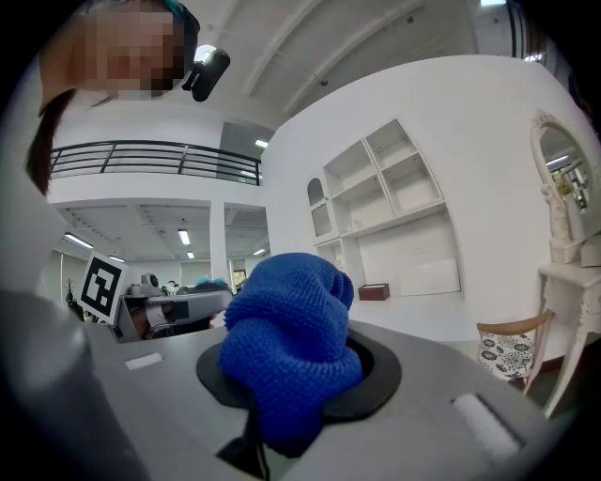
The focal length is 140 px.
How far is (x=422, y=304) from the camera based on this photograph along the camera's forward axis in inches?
23.97

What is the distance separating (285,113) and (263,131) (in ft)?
4.697

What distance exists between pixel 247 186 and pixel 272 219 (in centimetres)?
83.2

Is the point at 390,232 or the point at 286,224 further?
the point at 286,224

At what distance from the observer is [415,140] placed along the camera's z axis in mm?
588

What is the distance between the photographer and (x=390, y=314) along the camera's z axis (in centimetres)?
63.7

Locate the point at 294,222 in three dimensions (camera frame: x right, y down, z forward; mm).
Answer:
(-72, -298, 1884)

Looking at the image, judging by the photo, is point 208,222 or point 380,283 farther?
point 208,222

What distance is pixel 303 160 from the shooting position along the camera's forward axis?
1.713 m

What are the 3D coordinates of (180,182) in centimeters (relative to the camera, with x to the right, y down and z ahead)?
(-186.9, -97.2, 174.6)

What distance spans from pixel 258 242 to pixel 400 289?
15.269 feet

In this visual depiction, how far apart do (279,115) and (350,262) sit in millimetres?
5027

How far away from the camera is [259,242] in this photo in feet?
16.256

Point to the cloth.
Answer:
(285, 348)

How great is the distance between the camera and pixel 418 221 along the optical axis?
0.799m

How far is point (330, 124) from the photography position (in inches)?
52.71

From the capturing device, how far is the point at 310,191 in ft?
4.149
